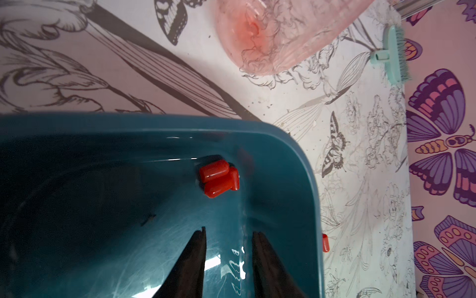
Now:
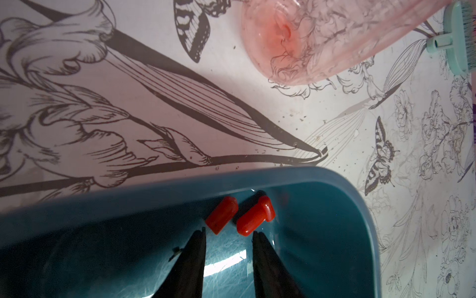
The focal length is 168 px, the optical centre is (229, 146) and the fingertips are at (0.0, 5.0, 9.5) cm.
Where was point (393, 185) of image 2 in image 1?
[345, 170]
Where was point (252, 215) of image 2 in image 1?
[220, 181]
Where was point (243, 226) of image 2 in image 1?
[210, 188]
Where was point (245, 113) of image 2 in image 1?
[219, 96]
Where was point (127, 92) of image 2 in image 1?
[107, 63]
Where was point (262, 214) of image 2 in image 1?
[229, 180]
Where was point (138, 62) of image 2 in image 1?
[118, 38]
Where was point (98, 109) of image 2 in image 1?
[76, 76]
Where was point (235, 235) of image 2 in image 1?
[205, 204]
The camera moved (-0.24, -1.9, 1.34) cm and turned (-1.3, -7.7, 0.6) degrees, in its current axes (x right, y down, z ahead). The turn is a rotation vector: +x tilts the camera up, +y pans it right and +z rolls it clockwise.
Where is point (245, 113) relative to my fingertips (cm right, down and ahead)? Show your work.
In image 1: (219, 96)
Lens distortion: small
Corrected for the turn = (219, 96) rotated by (1.3, 7.7, -0.6) degrees = (241, 92)
Disparity in y = 92 − 113 = -21 px
Pixels from centre = 92 − 146 = -54 px
Depth = (focal length × move down − pixels from centre × move ahead) / disparity = (168 × (-1.9) − (-54) × 1.34) / (-21) = (-319.2 − (-72.36)) / (-21) = -246.84 / (-21) = 11.8 cm
Right of the camera = (x − centre x) × depth / focal length = (245 − 229) × 11.8 / 168 = 1.1 cm
Down from the camera = (y − centre y) × depth / focal length = (113 − 146) × 11.8 / 168 = -2.3 cm
From the fingertips = (right, down, depth) − fingertips = (1.1, -2.3, 11.8) − (0.0, 5.0, 9.5) = (1.1, -7.3, 2.3) cm
Between the fingers? no
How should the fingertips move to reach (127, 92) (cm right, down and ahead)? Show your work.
In image 1: (107, 63)
Lens distortion: small, but non-square pixels can throw off triangulation
Depth by eye ≈ 9.1 cm
Right of the camera = (x − centre x) × depth / focal length = (127 − 229) × 9.1 / 168 = -5.5 cm
Down from the camera = (y − centre y) × depth / focal length = (92 − 146) × 9.1 / 168 = -2.9 cm
From the fingertips = (right, down, depth) − fingertips = (-5.5, -2.9, 9.1) − (0.0, 5.0, 9.5) = (-5.5, -7.9, -0.4) cm
Between the fingers? no
